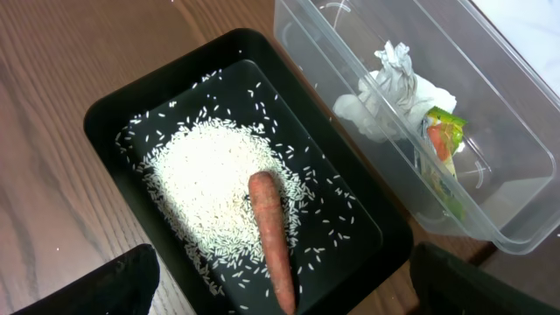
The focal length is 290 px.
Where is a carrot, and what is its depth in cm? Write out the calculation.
Position in the image: (265, 198)
Endpoints: (262, 246), (285, 240)
Size in the image = √((285 − 262)² + (246 − 240)²) = 24 px
True size ≈ 2.1 cm
Distance from the camera = focal length × true size ÷ size in the image = 290 × 2.1 ÷ 24 = 25.4 cm
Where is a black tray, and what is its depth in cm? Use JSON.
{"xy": [359, 262], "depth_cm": 27.7}
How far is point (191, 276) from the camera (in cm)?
25.2
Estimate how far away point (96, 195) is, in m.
0.27
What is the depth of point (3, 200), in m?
0.26
